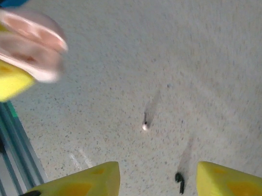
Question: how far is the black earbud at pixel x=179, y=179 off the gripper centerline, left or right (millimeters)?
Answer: Right 38 mm

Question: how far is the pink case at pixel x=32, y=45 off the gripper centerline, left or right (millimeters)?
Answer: Left 92 mm

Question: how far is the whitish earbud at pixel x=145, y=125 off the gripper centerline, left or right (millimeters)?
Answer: Left 19 mm

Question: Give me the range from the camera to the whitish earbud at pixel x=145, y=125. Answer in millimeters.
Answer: 337 mm

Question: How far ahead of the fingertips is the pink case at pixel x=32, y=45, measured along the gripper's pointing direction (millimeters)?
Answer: 75 mm

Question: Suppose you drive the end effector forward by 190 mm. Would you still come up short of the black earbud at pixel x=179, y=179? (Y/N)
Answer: N

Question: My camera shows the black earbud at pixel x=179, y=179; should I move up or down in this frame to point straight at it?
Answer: Down

